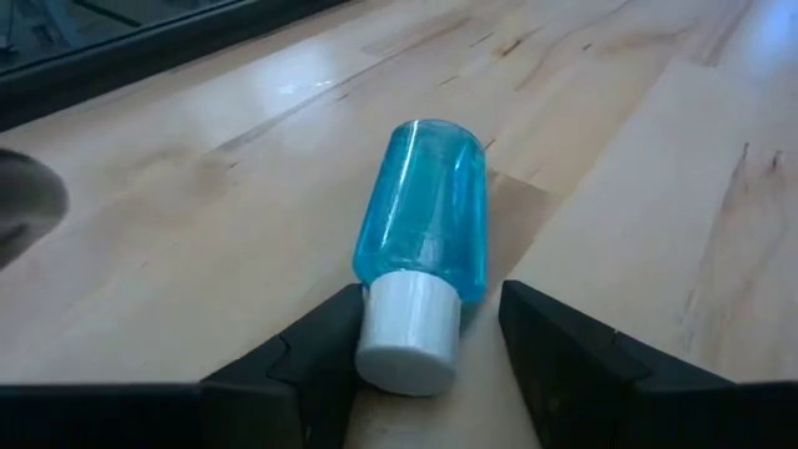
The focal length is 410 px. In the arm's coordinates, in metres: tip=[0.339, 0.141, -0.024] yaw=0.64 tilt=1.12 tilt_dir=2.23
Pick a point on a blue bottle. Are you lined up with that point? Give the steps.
Blue bottle: at (423, 206)
Where the gripper would land if it went straight down: (438, 298)
Offset right in the picture ≈ -0.004 m
Offset up in the picture ≈ 0.012 m
Picture right, in the arm's axes = (cos(yaw), sin(yaw)) = (cos(0.64), sin(0.64)) = (0.802, 0.597)
Picture up, in the arm's axes = (-sin(yaw), cos(yaw)) = (-0.597, 0.802)
Move = offset right × picture right + offset up × picture up = -0.004 × (0.802, 0.597) + 0.012 × (-0.597, 0.802) = (-0.010, 0.007) m
Goal = tip + move = (0.339, 0.141) + (-0.010, 0.007) = (0.329, 0.148) m
Length of the move = √((-0.010)² + 0.007²) = 0.012 m
Lined up (within 0.02 m)? 0.012 < 0.02, so yes
